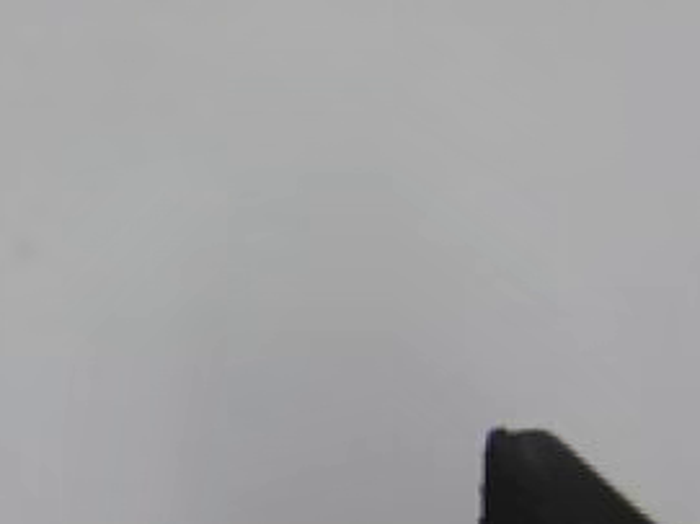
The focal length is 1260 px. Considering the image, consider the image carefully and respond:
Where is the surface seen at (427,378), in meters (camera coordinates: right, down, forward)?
(0.024, 0.037, 0.405)

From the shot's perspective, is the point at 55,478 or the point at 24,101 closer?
the point at 55,478

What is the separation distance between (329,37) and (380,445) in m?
0.178

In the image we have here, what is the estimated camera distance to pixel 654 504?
0.387 meters

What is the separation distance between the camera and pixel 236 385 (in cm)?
39.6

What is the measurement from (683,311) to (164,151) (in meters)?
0.186

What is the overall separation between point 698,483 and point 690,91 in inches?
6.52

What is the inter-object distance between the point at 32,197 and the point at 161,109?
2.41 inches

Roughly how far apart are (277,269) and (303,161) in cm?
4.9

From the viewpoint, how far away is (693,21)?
1.691ft

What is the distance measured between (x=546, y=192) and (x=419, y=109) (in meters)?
0.057

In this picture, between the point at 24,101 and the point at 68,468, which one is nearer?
the point at 68,468

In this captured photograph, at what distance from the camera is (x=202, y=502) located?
0.372m

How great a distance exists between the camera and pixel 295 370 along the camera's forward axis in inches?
15.84

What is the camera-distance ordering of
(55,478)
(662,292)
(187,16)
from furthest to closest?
1. (187,16)
2. (662,292)
3. (55,478)

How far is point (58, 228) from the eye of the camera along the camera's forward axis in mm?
426

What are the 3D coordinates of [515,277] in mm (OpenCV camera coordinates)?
(55, 5, 432)

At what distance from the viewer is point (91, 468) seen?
0.374 m

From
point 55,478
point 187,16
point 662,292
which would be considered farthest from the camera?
point 187,16

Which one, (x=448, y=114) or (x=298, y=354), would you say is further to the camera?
(x=448, y=114)

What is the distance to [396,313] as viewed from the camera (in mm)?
419

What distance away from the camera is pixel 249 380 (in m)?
0.398

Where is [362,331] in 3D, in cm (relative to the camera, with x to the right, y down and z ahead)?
(0.4, 2.3, 41.4)
